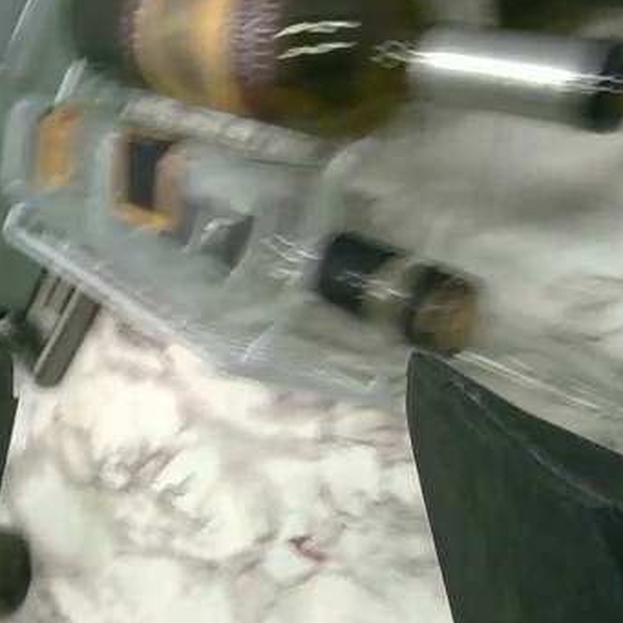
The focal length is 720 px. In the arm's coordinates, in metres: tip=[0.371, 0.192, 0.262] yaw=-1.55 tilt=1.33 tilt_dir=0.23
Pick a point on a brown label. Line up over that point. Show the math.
Brown label: at (183, 22)
Going straight down, the gripper lands at: (590, 472)
Error right in the picture ≈ -0.077 m
Error up in the picture ≈ 0.182 m
Picture right, in the arm's axes = (cos(yaw), sin(yaw)) = (cos(-1.55), sin(-1.55)) = (0.021, -1.000)
Picture up, in the arm's axes = (-sin(yaw), cos(yaw)) = (1.000, 0.021)
Move = error right × picture right + error up × picture up = -0.077 × (0.021, -1.000) + 0.182 × (1.000, 0.021) = (0.180, 0.081) m
Target = tip + move = (0.371, 0.192) + (0.180, 0.081) = (0.551, 0.273) m
Distance to move = √(0.180² + 0.081²) = 0.197 m
Lined up already (within 0.02 m)? 0.197 ≥ 0.02, so no
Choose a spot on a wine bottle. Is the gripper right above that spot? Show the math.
Wine bottle: at (306, 41)
Going straight down, the gripper lands at: (590, 472)
Error right in the picture ≈ -0.021 m
Error up in the picture ≈ 0.144 m
Picture right, in the arm's axes = (cos(yaw), sin(yaw)) = (cos(-1.55), sin(-1.55)) = (0.021, -1.000)
Picture up, in the arm's axes = (-sin(yaw), cos(yaw)) = (1.000, 0.021)
Move = error right × picture right + error up × picture up = -0.021 × (0.021, -1.000) + 0.144 × (1.000, 0.021) = (0.144, 0.024) m
Target = tip + move = (0.371, 0.192) + (0.144, 0.024) = (0.515, 0.216) m
Distance to move = √(0.144² + 0.024²) = 0.146 m
Lined up (within 0.02 m)? 0.146 ≥ 0.02, so no
